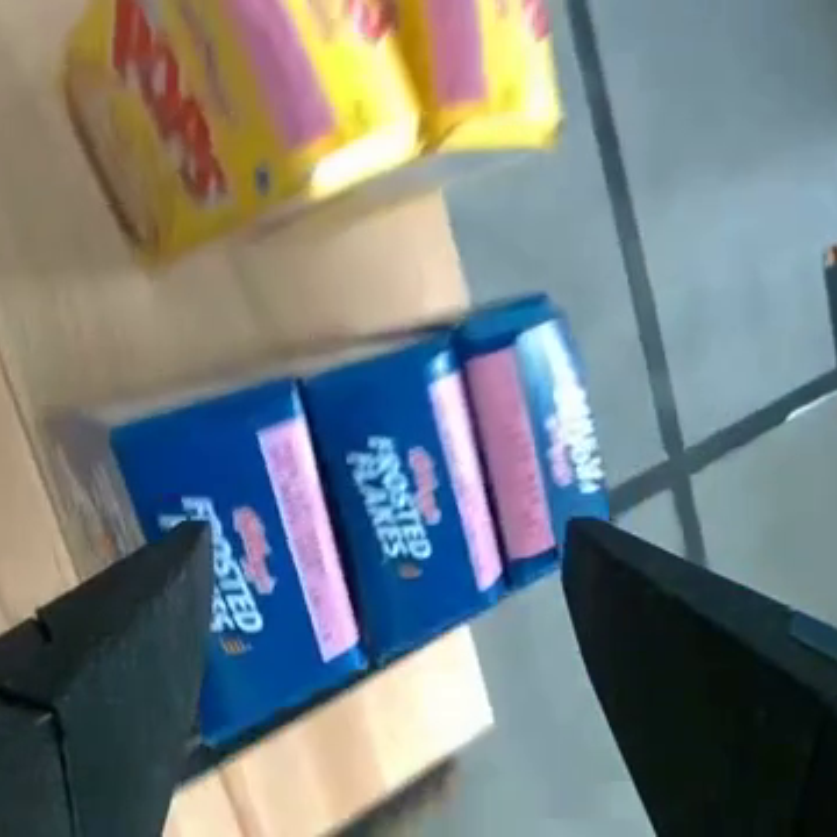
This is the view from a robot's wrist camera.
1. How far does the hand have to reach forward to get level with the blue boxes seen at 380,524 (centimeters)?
6
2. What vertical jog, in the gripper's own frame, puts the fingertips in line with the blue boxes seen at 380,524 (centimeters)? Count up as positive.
-3
